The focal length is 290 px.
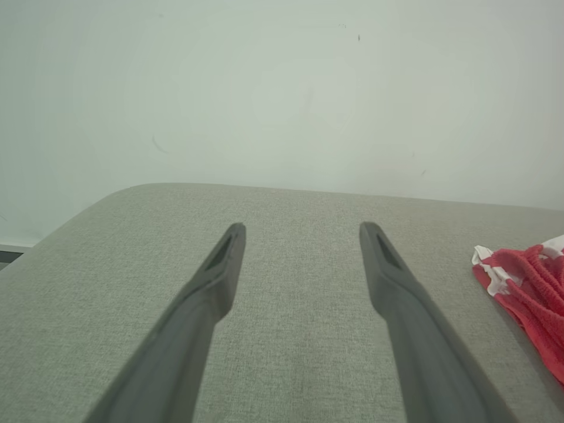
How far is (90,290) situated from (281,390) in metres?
0.201

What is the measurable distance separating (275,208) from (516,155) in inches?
22.16

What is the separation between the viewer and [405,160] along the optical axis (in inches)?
24.00

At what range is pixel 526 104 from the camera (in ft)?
1.763

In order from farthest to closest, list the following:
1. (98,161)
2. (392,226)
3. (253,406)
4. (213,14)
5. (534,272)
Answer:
(98,161) > (213,14) > (392,226) > (534,272) > (253,406)

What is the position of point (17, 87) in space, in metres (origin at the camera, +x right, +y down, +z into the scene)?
(-0.562, -0.264, 0.601)

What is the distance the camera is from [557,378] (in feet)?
0.609

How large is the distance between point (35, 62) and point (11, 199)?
36.0 cm

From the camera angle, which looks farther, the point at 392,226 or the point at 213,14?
the point at 213,14

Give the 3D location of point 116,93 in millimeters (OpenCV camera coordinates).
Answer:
(-340, -242, 592)

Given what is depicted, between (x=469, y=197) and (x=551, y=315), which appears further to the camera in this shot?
(x=469, y=197)

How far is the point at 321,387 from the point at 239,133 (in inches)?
20.24

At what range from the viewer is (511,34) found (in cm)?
48.6

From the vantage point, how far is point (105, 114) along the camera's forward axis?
2.010 feet

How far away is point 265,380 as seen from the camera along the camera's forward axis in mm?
203

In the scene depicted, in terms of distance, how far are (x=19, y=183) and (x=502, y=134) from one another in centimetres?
111.9

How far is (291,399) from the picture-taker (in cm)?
19.3

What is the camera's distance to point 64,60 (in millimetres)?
570

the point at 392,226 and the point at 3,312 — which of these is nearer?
the point at 3,312

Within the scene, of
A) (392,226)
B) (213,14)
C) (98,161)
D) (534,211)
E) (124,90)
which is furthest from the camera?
(98,161)

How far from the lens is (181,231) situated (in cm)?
35.8

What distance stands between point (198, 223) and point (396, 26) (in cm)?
49.2

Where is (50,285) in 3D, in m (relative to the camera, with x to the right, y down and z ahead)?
(-0.226, 0.072, 0.286)
